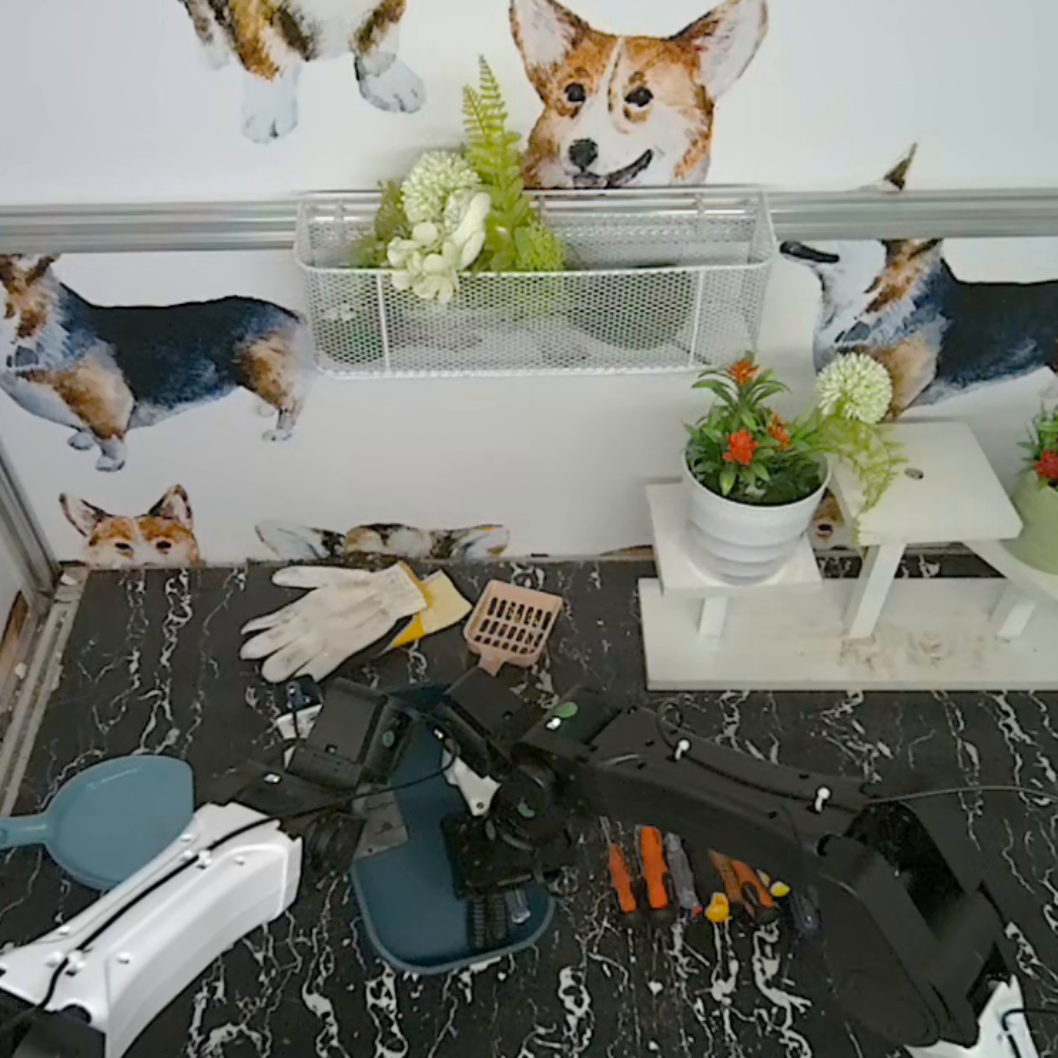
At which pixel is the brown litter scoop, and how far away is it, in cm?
(516, 626), 118.2 cm
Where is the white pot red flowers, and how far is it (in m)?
(755, 475), 0.894 m
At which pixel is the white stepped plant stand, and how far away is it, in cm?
(917, 572), 123.6 cm
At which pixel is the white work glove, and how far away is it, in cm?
(340, 609), 117.5 cm
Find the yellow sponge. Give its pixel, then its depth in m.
(444, 601), 1.187 m
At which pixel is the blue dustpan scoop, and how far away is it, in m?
(91, 823), 1.037 m
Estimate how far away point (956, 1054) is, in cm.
57.5
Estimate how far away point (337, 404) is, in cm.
111.3
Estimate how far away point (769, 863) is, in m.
0.60
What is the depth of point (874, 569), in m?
1.07
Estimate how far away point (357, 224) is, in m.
0.93
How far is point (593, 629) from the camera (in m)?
1.19
